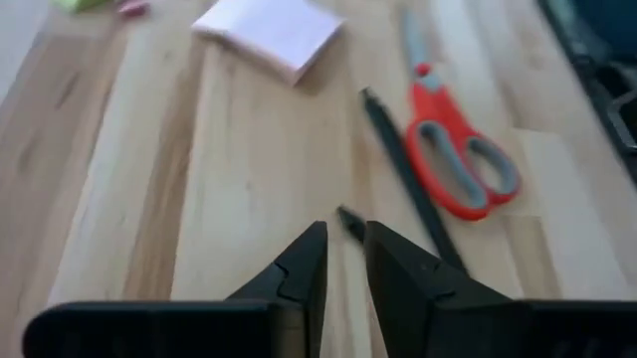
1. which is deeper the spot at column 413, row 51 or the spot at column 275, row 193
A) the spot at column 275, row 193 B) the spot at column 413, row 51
B) the spot at column 413, row 51
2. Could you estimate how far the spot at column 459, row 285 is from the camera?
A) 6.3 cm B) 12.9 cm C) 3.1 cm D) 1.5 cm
A) 6.3 cm
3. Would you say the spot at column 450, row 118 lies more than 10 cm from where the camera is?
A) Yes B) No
A) Yes
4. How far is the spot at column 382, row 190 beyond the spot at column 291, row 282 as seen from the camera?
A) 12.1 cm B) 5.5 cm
A) 12.1 cm
